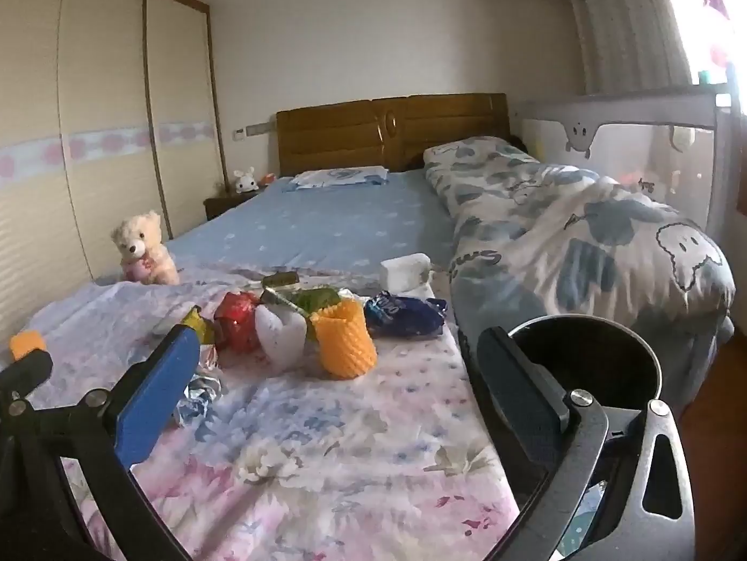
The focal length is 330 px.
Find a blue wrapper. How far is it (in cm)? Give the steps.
Location: (390, 314)
Edges: (403, 338), (406, 296)
Span in pixels = √((406 - 403)² + (338 - 296)²) = 42 px
Actual span ≈ 5.2 cm
Depth = focal length · actual span / span in pixels = 330 · 5.2 / 42 = 40.9 cm
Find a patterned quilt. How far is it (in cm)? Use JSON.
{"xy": [545, 239], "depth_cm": 53.5}
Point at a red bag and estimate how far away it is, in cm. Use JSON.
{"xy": [235, 314], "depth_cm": 39.9}
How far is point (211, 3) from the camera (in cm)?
233.7
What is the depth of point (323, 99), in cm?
244.1
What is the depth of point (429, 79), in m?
2.217
